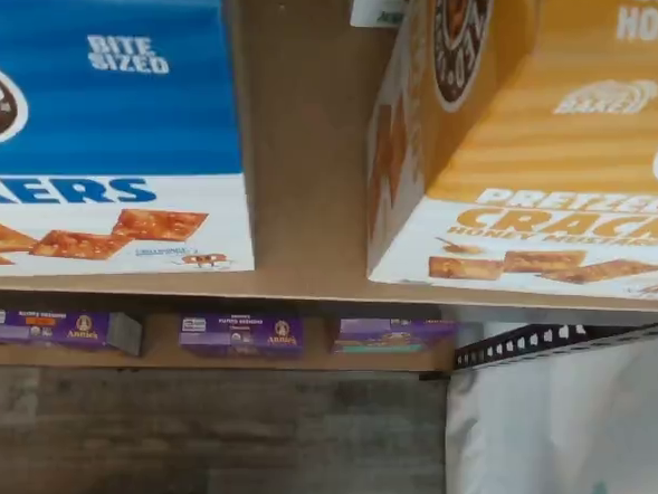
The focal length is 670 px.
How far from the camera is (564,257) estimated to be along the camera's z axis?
0.24 meters

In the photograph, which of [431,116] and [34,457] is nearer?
[431,116]

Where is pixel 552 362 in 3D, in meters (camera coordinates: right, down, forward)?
(0.314, 0.163, 0.952)

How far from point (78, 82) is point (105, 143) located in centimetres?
2.9

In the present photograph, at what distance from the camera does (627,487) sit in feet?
2.34

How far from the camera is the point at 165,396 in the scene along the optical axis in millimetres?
983

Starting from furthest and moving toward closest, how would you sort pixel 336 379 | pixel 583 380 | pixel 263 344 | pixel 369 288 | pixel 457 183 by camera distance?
pixel 336 379, pixel 583 380, pixel 263 344, pixel 369 288, pixel 457 183

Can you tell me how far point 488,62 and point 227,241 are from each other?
0.477 feet

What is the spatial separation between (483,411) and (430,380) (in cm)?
10.4

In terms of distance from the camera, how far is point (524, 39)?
11.0 centimetres

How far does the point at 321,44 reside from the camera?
33.6cm

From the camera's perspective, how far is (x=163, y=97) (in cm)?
13.6

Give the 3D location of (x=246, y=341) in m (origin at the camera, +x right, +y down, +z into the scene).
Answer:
(-0.091, 0.104, 0.742)

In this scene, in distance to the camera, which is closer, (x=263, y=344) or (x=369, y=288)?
(x=369, y=288)

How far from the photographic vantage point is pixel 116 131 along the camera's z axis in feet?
0.49

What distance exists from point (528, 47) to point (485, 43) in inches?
0.90

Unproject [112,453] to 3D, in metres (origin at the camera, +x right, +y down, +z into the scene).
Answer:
(-0.308, 0.292, 0.961)

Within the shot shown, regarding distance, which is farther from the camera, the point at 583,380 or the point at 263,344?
the point at 583,380

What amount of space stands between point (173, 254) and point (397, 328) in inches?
20.53

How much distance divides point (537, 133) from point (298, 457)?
2.963 ft

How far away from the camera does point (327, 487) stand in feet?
3.17

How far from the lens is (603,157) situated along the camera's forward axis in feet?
0.48

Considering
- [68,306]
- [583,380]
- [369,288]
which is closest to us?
[369,288]
